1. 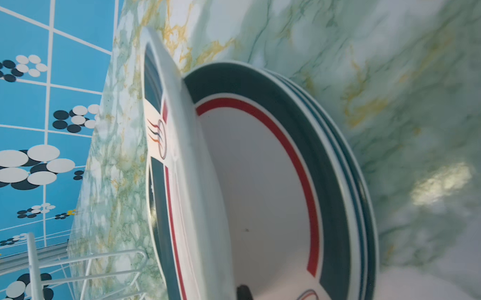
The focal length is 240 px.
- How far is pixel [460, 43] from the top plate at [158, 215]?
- 18.9 cm
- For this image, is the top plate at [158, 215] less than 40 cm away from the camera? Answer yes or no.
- yes
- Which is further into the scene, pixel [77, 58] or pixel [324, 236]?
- pixel [77, 58]
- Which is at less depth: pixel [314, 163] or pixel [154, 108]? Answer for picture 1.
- pixel [314, 163]
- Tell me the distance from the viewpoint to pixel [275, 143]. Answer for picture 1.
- 11.5 cm
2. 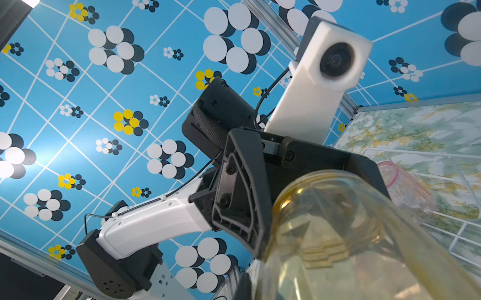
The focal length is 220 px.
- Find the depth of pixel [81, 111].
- 70.8 cm
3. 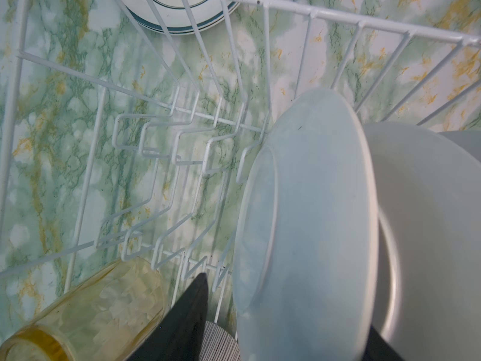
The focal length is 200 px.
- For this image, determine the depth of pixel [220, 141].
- 23.5 cm
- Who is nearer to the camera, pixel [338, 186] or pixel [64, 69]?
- pixel [338, 186]
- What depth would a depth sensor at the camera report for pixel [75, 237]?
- 28.9 cm
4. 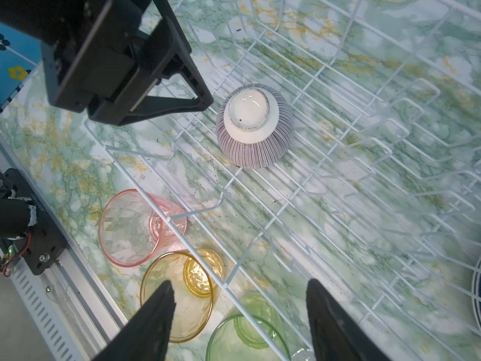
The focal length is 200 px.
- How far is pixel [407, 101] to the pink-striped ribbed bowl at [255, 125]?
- 22.6 cm
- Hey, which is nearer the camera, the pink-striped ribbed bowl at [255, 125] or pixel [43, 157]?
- the pink-striped ribbed bowl at [255, 125]
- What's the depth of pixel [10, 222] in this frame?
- 32.8 cm
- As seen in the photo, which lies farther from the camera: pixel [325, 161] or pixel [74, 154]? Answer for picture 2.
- pixel [74, 154]
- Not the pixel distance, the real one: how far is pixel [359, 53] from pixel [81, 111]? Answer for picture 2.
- 79.6 cm
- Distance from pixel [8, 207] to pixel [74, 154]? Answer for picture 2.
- 23.3 cm
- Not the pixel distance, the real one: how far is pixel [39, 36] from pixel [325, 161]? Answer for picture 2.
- 85.6 cm
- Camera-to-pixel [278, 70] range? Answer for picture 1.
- 14.5 cm
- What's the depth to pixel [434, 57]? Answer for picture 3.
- 17.7 cm
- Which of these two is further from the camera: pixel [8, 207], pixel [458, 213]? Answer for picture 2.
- pixel [8, 207]
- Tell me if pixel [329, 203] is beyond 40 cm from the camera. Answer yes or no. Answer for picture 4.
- no
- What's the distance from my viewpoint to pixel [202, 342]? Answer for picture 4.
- 29.2 cm
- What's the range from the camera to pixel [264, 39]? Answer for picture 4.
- 33.7 cm
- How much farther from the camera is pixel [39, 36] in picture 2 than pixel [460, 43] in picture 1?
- 57.8 cm
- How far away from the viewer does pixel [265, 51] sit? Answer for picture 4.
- 33.4 cm
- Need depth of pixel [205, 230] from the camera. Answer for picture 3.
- 25.0 cm
